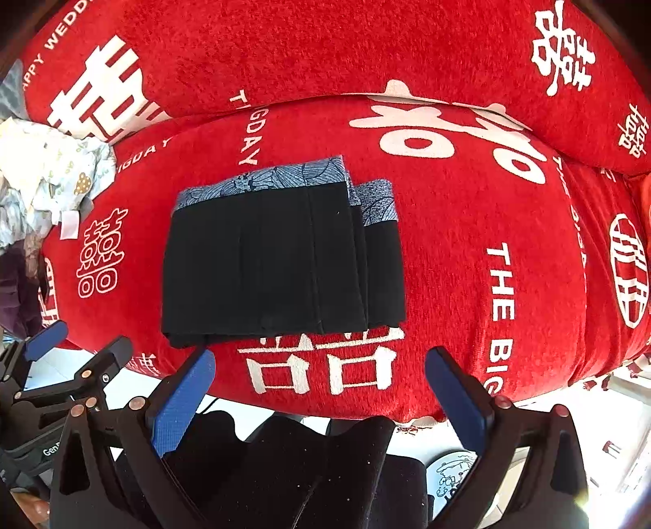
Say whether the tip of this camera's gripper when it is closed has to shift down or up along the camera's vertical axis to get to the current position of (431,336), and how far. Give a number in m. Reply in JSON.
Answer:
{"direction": "down", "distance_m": 0.035}

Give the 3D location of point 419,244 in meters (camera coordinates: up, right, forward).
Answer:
(0.041, 0.124, 0.292)

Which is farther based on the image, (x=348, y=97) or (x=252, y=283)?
(x=348, y=97)

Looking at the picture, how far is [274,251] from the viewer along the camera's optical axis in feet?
0.825

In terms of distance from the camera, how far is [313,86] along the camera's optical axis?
0.308 metres

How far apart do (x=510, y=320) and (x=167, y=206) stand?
0.567 m

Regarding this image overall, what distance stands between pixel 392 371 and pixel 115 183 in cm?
64.3

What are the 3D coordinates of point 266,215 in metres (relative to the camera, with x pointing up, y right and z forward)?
(0.067, -0.057, 0.260)

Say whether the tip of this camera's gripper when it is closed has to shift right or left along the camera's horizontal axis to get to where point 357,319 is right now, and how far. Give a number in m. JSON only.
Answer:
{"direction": "right", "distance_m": 0.034}

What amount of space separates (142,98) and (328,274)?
1.576 ft

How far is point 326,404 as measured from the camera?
0.310 meters

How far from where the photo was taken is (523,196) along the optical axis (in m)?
0.283

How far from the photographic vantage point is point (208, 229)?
0.268 meters

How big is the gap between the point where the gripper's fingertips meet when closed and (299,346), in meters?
0.180

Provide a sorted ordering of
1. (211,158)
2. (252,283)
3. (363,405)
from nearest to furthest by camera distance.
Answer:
1. (252,283)
2. (363,405)
3. (211,158)

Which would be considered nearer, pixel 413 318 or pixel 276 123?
pixel 413 318

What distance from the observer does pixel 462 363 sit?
0.889 feet

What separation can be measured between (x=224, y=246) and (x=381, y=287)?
17.3 cm

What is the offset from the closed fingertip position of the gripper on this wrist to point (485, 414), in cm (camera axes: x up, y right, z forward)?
(-1.0, 5.5, -6.8)

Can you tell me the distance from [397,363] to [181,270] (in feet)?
0.942

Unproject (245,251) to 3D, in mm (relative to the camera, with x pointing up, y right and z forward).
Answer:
(27, -78, 257)

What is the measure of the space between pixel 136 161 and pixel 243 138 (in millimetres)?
264

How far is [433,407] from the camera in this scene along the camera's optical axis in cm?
29.0

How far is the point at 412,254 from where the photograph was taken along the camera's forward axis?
0.291 m

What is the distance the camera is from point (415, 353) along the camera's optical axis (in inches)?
11.11

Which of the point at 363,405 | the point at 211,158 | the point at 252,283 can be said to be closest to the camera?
the point at 252,283

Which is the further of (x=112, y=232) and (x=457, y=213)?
(x=112, y=232)
